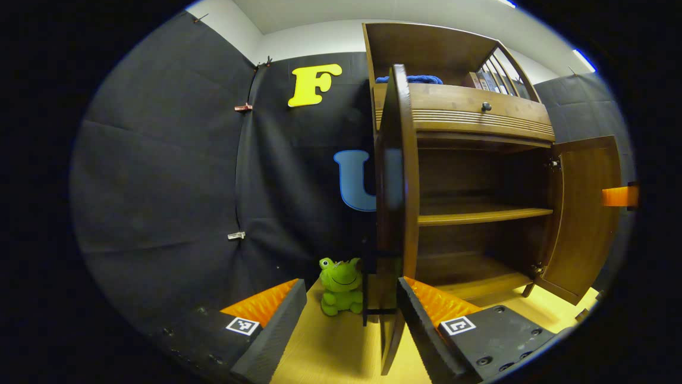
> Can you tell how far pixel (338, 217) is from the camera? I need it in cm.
87.0 cm.
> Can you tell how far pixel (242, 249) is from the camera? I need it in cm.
82.0 cm.
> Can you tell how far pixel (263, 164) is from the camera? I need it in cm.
87.1 cm.
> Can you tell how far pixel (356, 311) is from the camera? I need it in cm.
51.7 cm.
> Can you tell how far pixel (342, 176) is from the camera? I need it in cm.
85.5 cm.
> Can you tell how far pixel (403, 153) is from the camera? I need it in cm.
13.6 cm.
